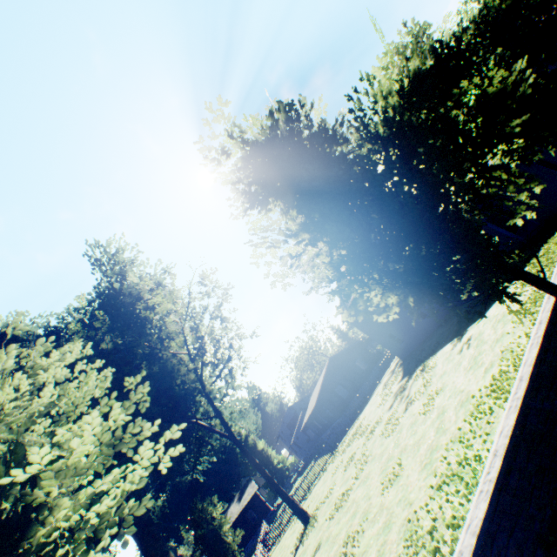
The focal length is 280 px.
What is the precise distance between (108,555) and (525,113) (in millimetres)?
11875

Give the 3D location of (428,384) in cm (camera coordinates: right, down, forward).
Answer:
(745, 525, 1383)

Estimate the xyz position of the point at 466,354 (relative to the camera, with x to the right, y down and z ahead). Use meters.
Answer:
(7.80, 3.15, 11.53)

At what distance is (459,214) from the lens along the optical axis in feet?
13.8

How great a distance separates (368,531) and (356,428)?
1741 cm

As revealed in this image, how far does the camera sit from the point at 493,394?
24.7 ft

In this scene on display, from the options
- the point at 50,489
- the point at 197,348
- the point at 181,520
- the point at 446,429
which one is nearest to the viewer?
the point at 50,489

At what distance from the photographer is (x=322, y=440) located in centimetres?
5334

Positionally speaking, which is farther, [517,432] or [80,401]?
[517,432]

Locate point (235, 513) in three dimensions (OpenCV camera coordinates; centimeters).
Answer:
(-653, 3569, 4222)

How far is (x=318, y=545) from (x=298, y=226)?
15.7 m

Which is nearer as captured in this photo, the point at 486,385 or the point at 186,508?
the point at 486,385

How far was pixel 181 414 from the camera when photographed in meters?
23.7

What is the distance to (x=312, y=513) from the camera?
1898 centimetres

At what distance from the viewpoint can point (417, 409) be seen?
12812 mm

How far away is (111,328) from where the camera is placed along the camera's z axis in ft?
81.9

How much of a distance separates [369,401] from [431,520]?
26.1 m

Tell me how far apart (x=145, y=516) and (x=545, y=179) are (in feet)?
133

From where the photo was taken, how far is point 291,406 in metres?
67.3

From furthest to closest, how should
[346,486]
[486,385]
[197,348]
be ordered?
[197,348]
[346,486]
[486,385]

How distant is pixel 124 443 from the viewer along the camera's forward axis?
1903mm

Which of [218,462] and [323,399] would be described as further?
[218,462]

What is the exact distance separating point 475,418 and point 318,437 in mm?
53411
